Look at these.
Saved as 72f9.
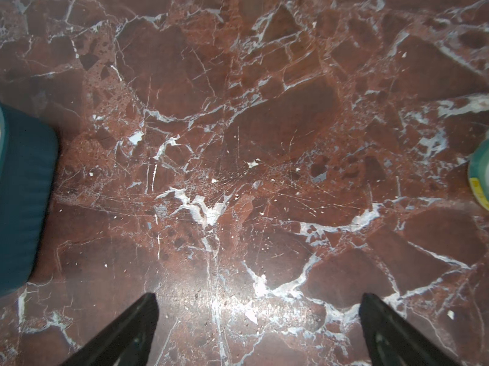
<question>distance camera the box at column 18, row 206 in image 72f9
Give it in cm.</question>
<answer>It's about 25.5 cm away.</answer>
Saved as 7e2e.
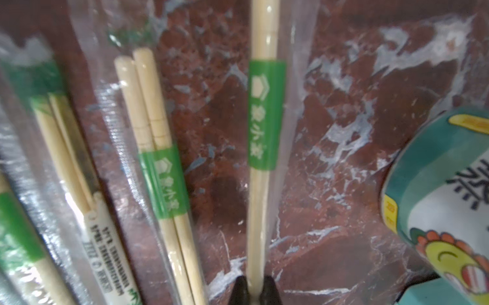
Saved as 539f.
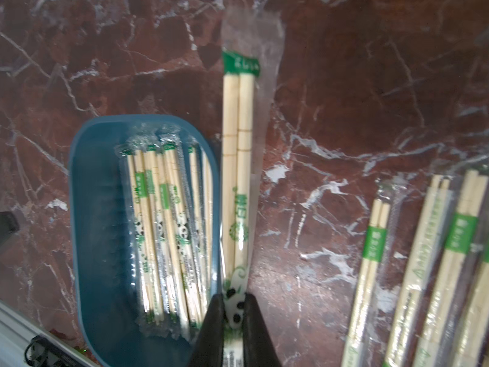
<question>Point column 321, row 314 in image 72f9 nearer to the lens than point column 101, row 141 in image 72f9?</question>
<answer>yep</answer>
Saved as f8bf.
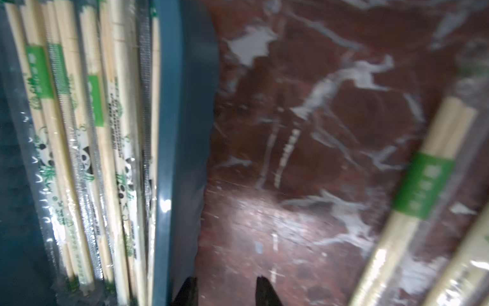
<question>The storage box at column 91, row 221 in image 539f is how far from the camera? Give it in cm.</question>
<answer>Approximately 21.4 cm.</answer>
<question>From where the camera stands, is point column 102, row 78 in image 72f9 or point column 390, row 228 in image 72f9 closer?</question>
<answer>I'd say point column 390, row 228 in image 72f9.</answer>
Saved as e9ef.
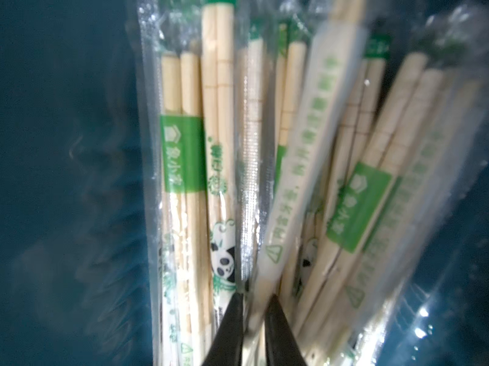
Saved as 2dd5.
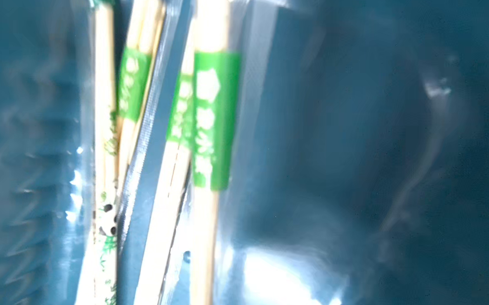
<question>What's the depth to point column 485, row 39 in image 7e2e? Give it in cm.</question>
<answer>10.0 cm or so.</answer>
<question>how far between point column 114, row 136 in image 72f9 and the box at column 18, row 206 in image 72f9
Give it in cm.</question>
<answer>12.5 cm or so.</answer>
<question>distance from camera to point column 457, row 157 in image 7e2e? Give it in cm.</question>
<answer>That's 8.9 cm.</answer>
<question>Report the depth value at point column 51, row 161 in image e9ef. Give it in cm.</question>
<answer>Maybe 6.6 cm.</answer>
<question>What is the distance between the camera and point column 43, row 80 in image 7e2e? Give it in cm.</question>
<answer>Maybe 6.5 cm.</answer>
